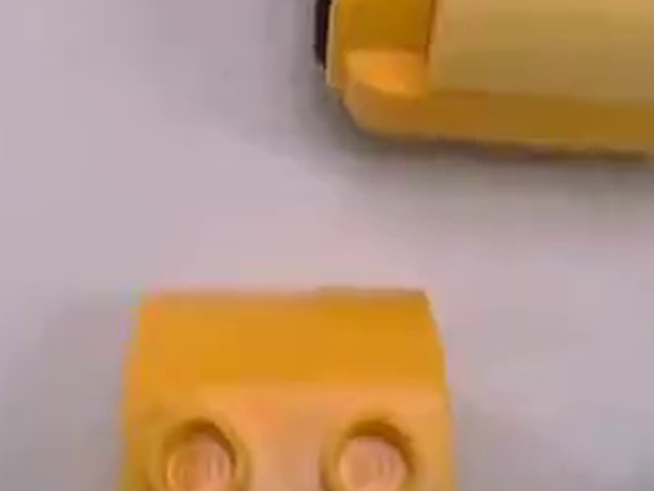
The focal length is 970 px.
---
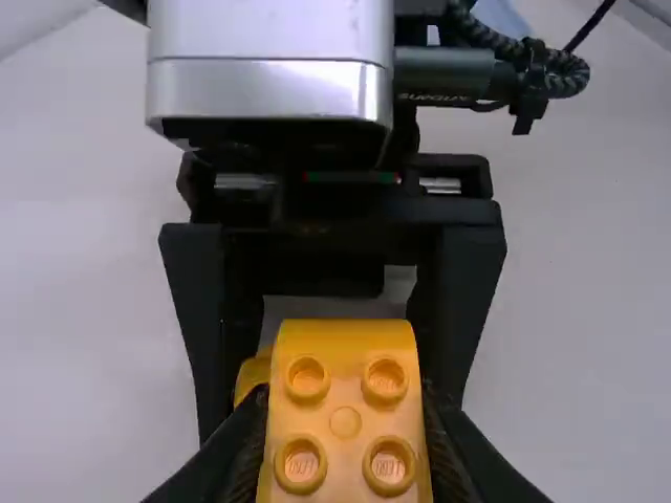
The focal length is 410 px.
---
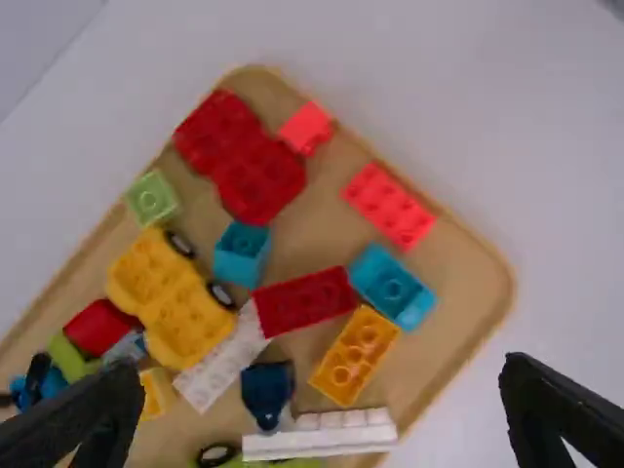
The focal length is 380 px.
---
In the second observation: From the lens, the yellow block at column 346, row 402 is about 84 mm away.
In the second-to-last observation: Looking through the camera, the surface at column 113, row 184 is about 256 mm away.
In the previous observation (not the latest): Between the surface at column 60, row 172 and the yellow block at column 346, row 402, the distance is 277 mm.
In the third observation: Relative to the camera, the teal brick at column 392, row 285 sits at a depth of 258 mm.
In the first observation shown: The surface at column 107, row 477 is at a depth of 114 mm.
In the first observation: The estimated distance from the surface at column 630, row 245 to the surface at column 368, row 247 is 34 mm.
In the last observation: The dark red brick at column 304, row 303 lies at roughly 252 mm from the camera.
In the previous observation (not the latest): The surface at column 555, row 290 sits 186 mm from the camera.
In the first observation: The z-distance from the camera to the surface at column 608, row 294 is 126 mm.
